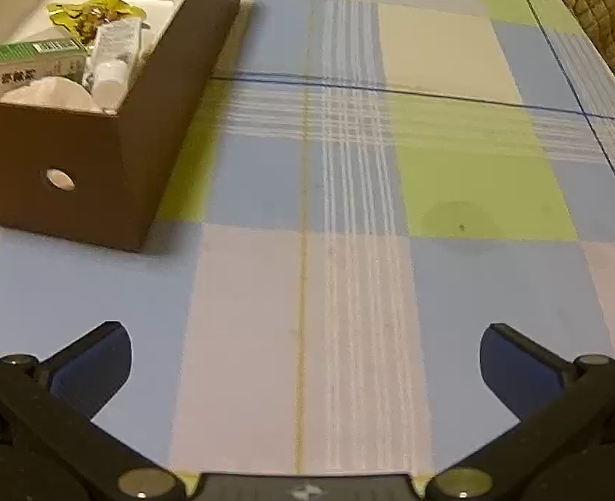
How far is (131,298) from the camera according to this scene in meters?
0.331

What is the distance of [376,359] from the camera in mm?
327

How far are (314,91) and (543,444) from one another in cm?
44.5

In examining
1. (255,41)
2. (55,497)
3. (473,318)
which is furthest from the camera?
(255,41)

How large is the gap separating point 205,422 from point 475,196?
269mm

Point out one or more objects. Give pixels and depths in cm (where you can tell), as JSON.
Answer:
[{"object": "brown cardboard box", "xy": [81, 165], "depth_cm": 28.6}, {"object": "white crumpled cloth", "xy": [49, 94]}, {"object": "checked tablecloth", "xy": [466, 187], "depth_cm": 42.6}]

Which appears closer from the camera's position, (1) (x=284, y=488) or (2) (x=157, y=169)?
(1) (x=284, y=488)

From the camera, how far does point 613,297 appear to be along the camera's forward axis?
14.66 inches

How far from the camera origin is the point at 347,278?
1.181 ft

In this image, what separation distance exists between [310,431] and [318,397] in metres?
0.022

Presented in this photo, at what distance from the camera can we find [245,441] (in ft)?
0.943

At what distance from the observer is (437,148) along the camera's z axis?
17.71 inches

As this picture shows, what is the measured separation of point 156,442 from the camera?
0.279 meters

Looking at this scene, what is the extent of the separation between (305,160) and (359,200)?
2.19 inches

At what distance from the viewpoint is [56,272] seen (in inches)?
13.14

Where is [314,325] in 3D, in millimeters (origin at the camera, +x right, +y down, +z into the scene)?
(4, 47, 337)

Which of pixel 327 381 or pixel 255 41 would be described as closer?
pixel 327 381

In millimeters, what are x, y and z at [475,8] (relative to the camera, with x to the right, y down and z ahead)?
(215, -303, 618)
